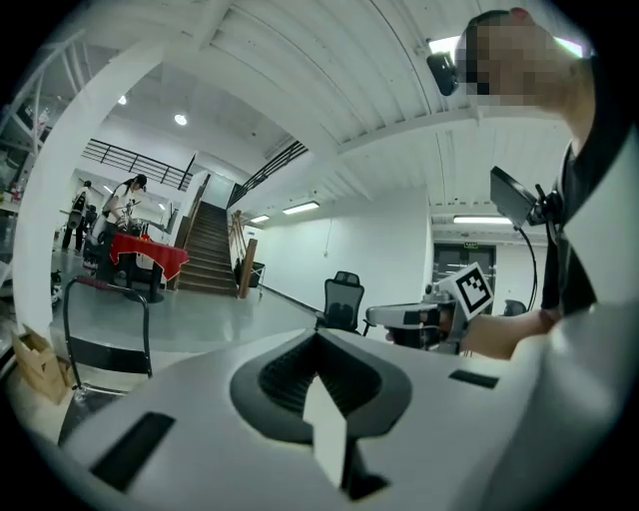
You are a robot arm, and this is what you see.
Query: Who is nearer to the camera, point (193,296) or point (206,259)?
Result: point (193,296)
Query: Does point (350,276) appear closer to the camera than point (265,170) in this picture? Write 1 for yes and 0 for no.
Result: 1
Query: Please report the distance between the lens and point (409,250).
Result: 211 centimetres
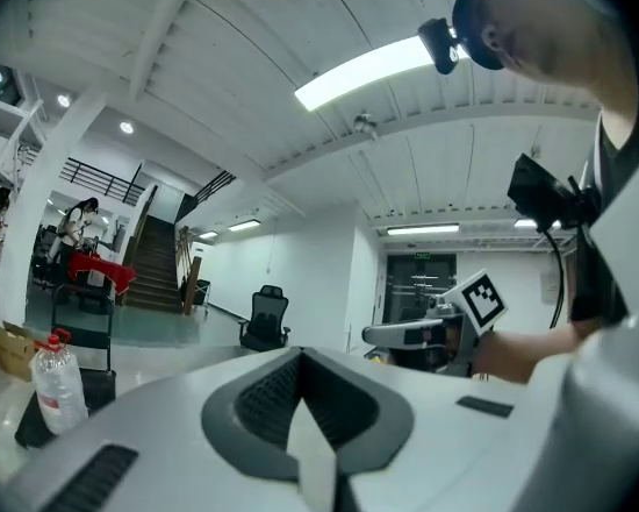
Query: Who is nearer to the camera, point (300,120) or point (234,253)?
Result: point (300,120)
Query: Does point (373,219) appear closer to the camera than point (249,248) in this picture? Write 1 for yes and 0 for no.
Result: 1
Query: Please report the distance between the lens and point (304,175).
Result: 251 centimetres
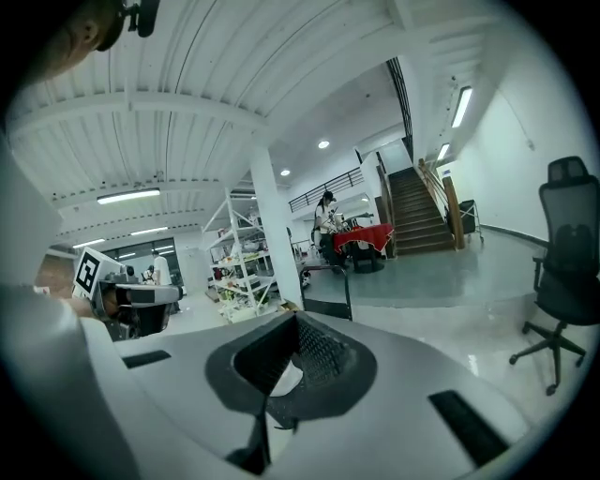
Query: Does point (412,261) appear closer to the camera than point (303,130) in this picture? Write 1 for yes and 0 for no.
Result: 1
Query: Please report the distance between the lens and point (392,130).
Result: 518 centimetres
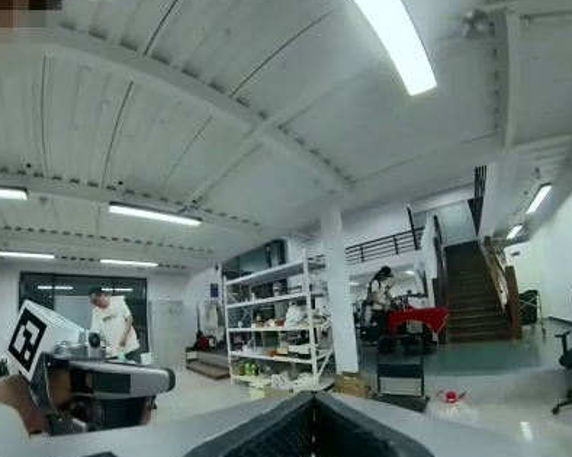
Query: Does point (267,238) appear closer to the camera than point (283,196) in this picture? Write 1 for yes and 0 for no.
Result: 0
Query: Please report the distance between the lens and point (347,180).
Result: 302 centimetres
